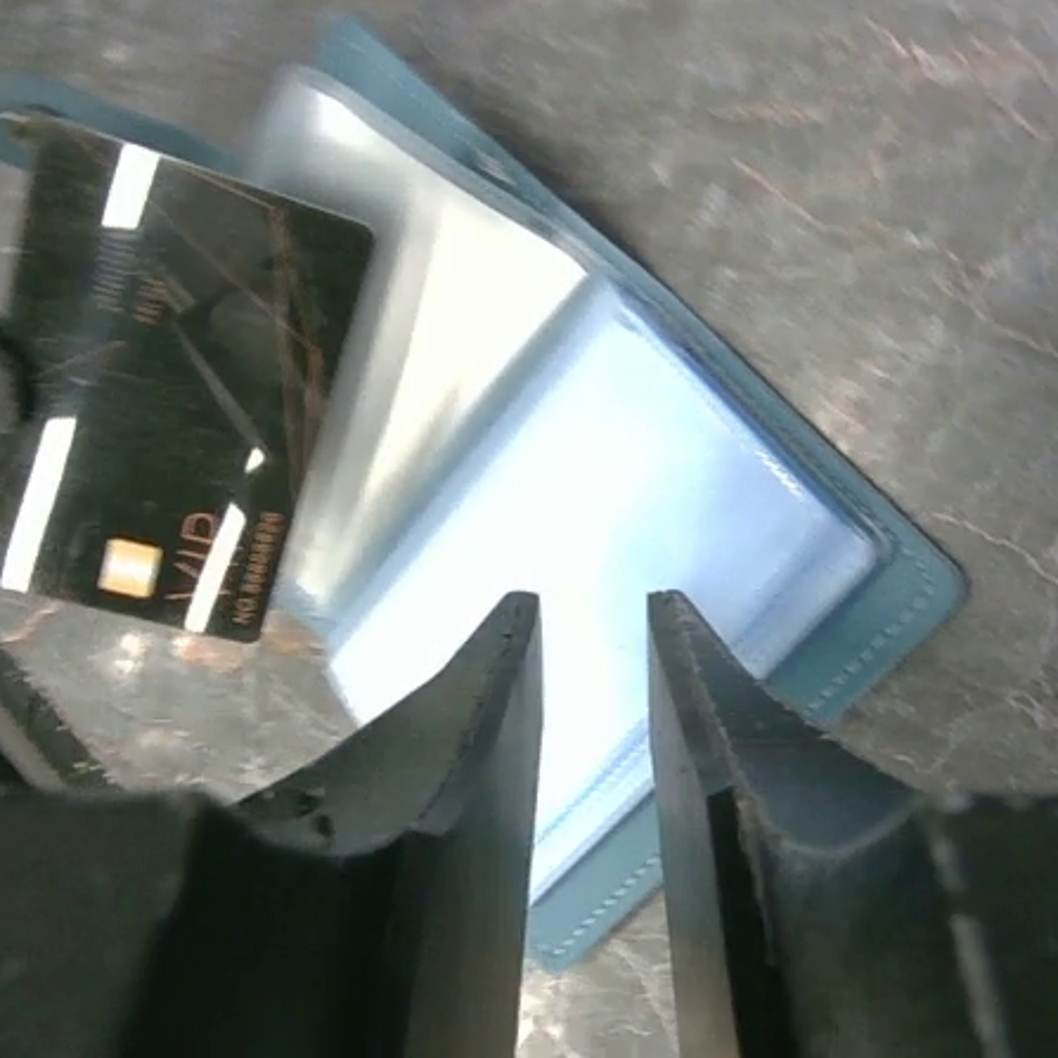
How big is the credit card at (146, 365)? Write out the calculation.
Physical size ≈ 8.1 cm
Edge pixels: (79, 601), (203, 169)
Apparent size = √((203 - 79)² + (601 - 169)²) = 449 px
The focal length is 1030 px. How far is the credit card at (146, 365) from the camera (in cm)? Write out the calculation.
Depth = focal length × physical size / apparent size = 1030 × 8.1 / 449 = 18.6 cm
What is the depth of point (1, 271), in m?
0.297
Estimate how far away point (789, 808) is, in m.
0.073
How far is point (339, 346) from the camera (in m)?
0.182
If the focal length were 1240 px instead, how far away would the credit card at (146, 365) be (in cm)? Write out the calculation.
Depth = focal length × physical size / apparent size = 1240 × 8.1 / 449 = 22.4 cm
